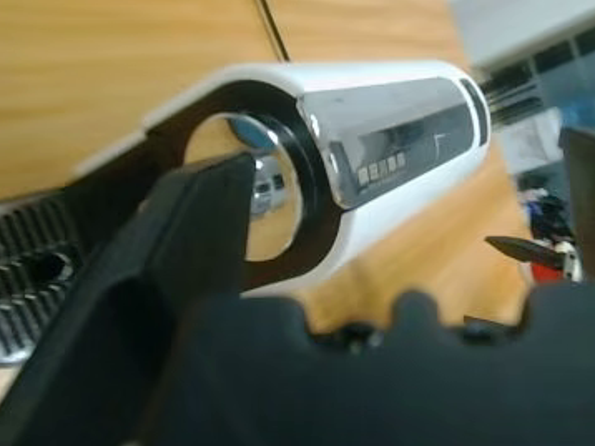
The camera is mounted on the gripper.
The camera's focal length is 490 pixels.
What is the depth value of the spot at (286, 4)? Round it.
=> About 0.55 m.
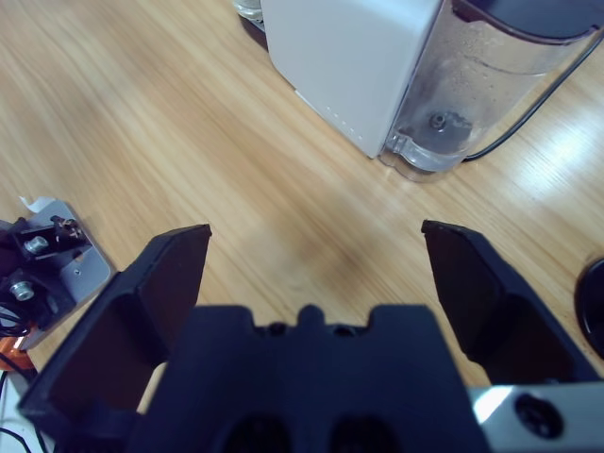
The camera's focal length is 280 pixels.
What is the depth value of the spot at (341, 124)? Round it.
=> About 0.30 m.
